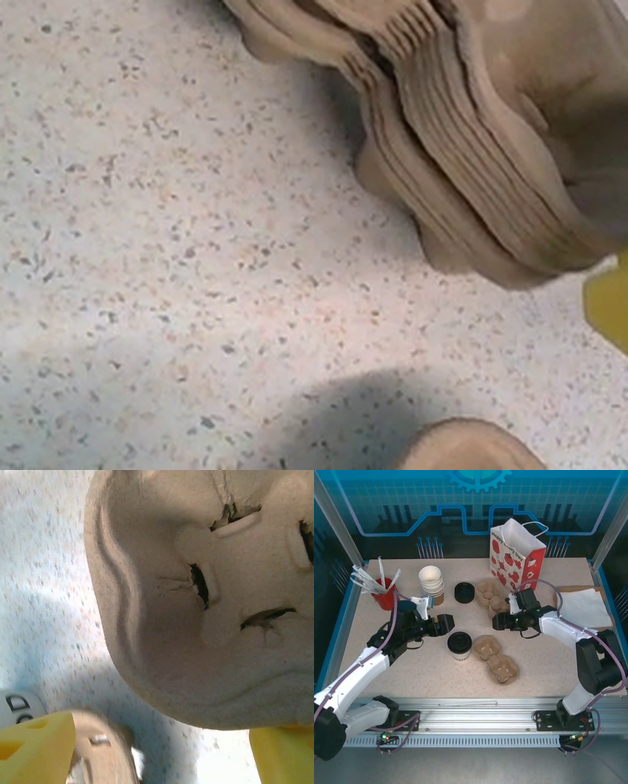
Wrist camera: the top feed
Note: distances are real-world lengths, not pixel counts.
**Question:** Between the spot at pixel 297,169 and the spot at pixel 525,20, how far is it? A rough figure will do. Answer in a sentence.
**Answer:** The spot at pixel 525,20 and the spot at pixel 297,169 are 4 in apart.

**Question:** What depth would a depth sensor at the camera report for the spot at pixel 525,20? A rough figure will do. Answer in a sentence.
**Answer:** In camera coordinates, the spot at pixel 525,20 has a depth of 13 in.

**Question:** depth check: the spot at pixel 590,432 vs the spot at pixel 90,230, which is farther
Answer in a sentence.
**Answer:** Checking the spot at pixel 590,432 against the spot at pixel 90,230, the farther from the camera turns out to be the spot at pixel 590,432.

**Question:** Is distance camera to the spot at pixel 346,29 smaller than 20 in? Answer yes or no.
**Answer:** Yes.

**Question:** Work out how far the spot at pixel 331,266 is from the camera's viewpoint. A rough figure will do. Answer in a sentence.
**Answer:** From the viewpoint of this photo, the spot at pixel 331,266 is 14 in away.

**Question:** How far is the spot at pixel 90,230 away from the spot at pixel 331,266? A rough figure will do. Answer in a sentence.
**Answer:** The spot at pixel 331,266 lies at a distance from the spot at pixel 90,230 of about 4 in.

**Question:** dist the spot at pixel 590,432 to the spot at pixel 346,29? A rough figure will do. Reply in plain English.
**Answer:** Straight-line distance, the spot at pixel 590,432 to the spot at pixel 346,29: 8 in.

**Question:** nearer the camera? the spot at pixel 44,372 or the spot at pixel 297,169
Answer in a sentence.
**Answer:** Of the spot at pixel 44,372 and the spot at pixel 297,169, nearest the camera position is the spot at pixel 44,372.

